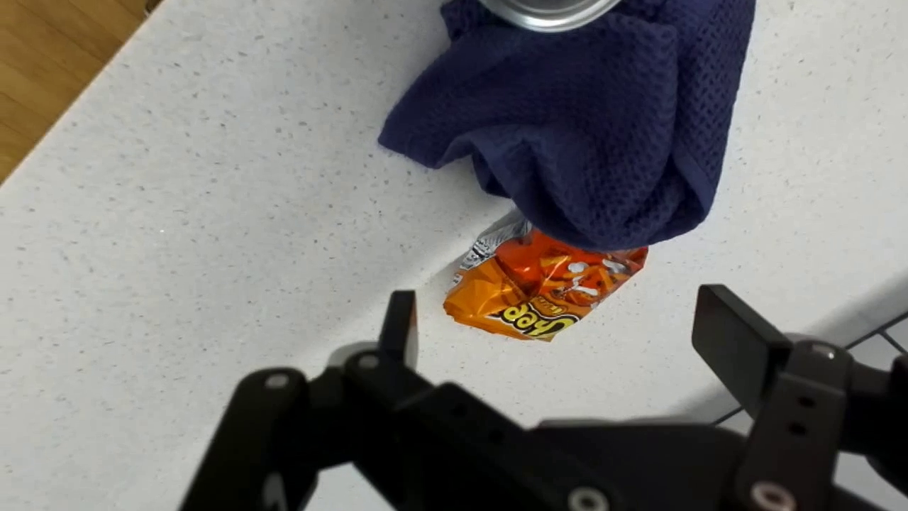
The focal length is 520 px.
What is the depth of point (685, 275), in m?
0.40
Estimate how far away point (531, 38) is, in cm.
20.8
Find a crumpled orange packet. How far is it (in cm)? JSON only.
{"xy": [543, 287], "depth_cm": 29.6}
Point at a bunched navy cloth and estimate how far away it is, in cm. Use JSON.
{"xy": [589, 121], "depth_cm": 22.4}
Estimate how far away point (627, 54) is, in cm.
19.9
